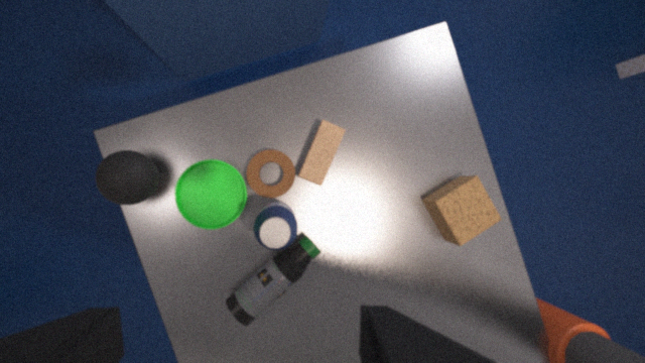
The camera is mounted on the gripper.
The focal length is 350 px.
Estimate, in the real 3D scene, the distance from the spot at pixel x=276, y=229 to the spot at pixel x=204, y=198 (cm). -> 15.9 centimetres.
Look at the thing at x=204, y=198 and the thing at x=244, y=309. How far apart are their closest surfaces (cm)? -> 6.9 centimetres.
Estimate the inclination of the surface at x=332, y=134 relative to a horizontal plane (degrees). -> 0 degrees.
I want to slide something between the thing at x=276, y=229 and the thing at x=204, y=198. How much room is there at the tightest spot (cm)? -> 2.2 centimetres.
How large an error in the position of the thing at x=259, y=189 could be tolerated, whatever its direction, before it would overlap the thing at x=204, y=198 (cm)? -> 0.5 centimetres.
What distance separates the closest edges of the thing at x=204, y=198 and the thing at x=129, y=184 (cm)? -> 2.0 centimetres.
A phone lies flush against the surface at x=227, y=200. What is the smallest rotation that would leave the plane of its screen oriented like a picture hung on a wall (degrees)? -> 90 degrees.
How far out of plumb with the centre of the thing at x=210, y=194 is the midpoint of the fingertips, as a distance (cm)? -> 8.5 centimetres.
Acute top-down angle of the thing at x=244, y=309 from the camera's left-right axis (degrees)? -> 41 degrees.
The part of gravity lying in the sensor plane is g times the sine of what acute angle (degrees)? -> 6 degrees.
